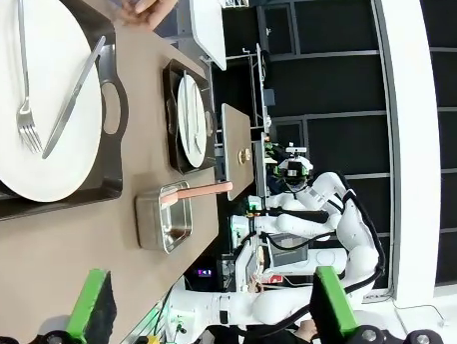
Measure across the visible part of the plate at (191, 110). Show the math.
Real size ≈ 25.7 cm
Edge pixels: (186, 74), (196, 167)
Size in pixels = √((196 − 186)² + (167 − 74)²) = 94 px
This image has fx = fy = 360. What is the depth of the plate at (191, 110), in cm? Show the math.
Depth = focal length × real size / size in pixels = 360 × 25.7 / 94 = 98.4 cm
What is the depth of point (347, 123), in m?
4.24
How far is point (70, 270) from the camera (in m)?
0.45
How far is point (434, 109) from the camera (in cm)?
361.5
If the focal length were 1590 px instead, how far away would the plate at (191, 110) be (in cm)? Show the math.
Depth = focal length × real size / size in pixels = 1590 × 25.7 / 94 = 434.7 cm
